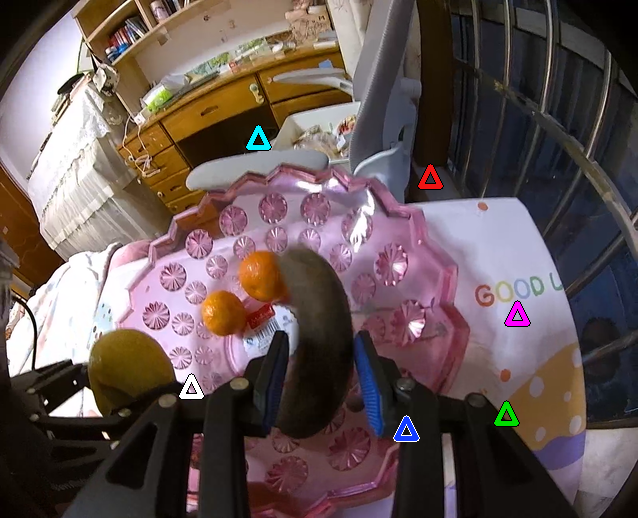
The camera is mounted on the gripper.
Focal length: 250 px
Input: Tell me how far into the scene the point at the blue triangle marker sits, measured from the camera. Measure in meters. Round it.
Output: 0.06 meters
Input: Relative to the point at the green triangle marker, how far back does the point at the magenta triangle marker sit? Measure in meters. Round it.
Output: 0.03 meters
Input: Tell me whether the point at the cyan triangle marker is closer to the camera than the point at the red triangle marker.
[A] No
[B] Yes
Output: A
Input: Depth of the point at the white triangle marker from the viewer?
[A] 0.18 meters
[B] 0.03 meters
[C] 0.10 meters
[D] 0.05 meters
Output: A
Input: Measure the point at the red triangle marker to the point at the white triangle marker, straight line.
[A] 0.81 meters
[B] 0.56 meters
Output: A
